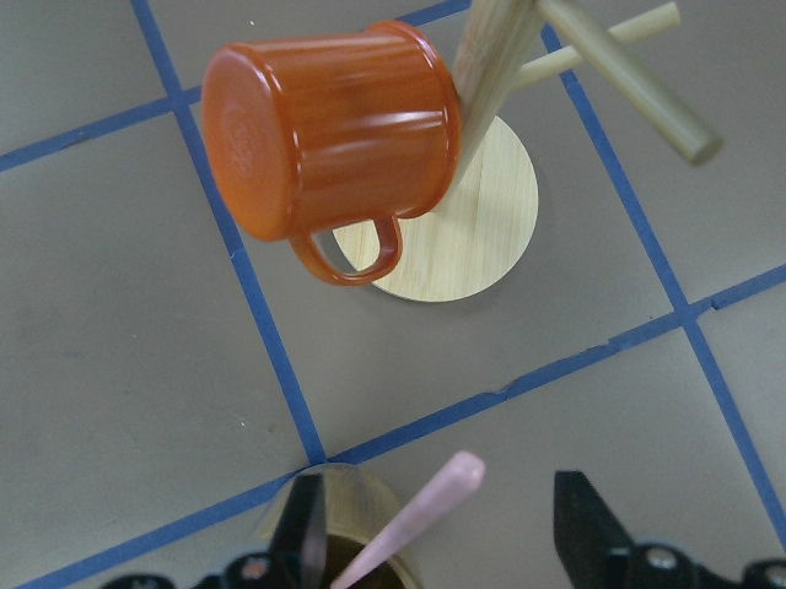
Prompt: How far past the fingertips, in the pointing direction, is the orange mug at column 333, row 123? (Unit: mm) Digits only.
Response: 32

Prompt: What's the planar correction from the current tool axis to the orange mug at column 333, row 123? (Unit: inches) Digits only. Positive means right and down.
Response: (-1.2, -4.3)

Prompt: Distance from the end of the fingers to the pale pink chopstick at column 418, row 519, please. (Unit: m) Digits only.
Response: 0.013

